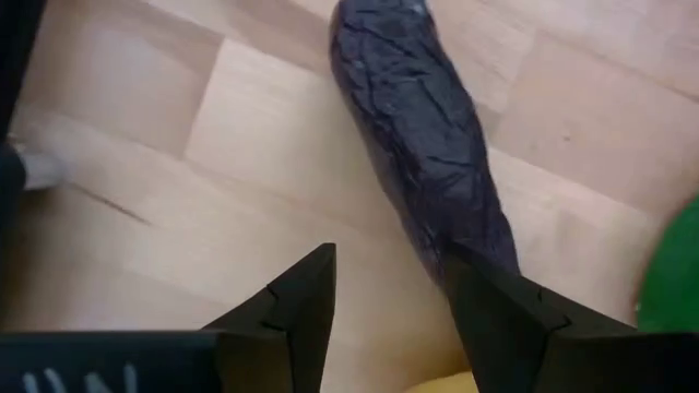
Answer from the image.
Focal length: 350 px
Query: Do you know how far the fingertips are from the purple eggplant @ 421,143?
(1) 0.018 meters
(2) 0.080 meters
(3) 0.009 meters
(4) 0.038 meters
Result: 4
